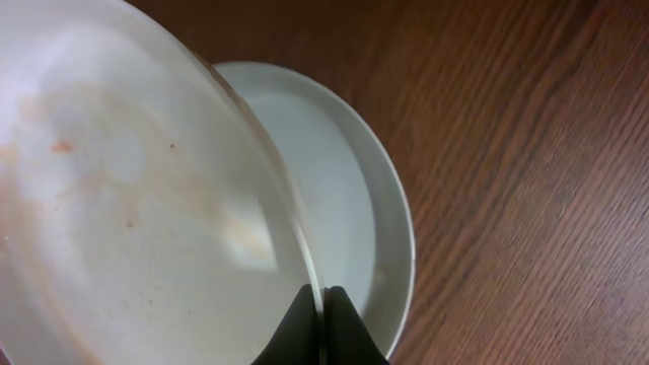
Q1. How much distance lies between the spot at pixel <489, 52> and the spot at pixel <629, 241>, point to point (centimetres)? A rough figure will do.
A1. 10

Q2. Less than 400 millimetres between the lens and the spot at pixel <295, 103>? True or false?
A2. true

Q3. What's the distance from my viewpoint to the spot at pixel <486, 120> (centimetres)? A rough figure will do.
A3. 16

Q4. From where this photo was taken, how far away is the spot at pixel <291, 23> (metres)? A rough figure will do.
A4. 0.19

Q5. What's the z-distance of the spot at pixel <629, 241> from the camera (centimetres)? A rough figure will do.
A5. 14

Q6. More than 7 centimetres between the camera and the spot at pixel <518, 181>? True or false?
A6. true

